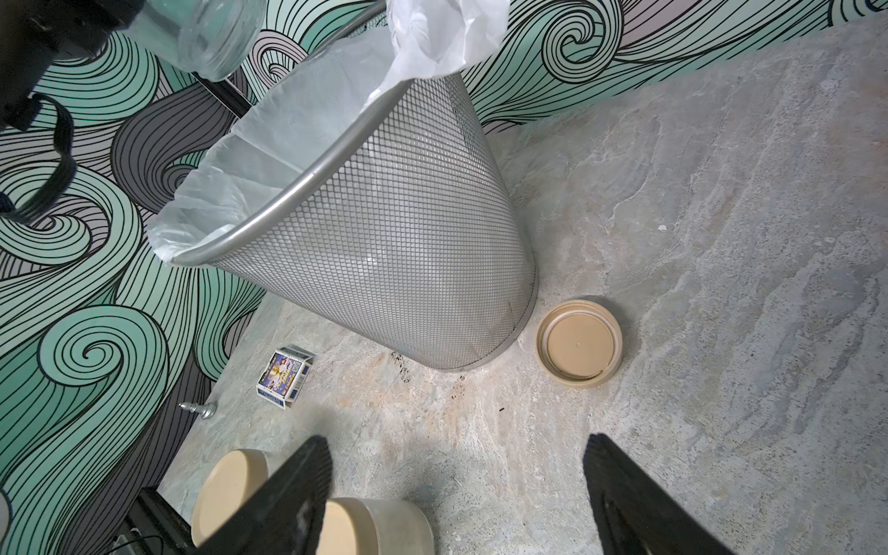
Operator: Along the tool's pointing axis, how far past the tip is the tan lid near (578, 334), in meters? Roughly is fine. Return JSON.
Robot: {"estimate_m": 0.21}
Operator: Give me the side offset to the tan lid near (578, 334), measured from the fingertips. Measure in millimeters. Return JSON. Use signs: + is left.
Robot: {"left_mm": -131}
